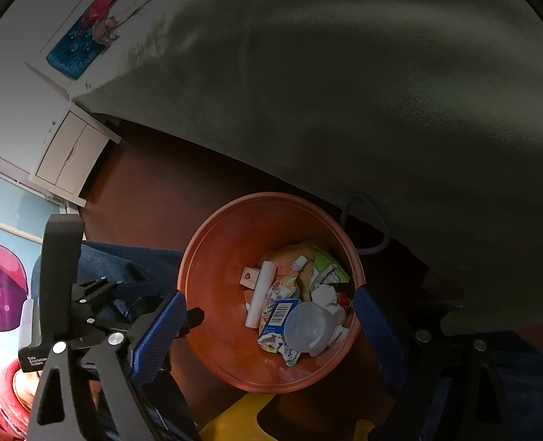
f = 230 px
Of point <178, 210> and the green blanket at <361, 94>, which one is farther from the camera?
point <178, 210>
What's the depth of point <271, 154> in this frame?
~24.0 centimeters
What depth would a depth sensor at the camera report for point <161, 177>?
~89.9 centimeters
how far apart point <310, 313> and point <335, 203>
~14.3 centimeters
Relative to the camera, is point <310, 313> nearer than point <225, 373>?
no
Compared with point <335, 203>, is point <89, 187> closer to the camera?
no
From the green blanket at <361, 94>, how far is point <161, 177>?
~96.3 centimeters
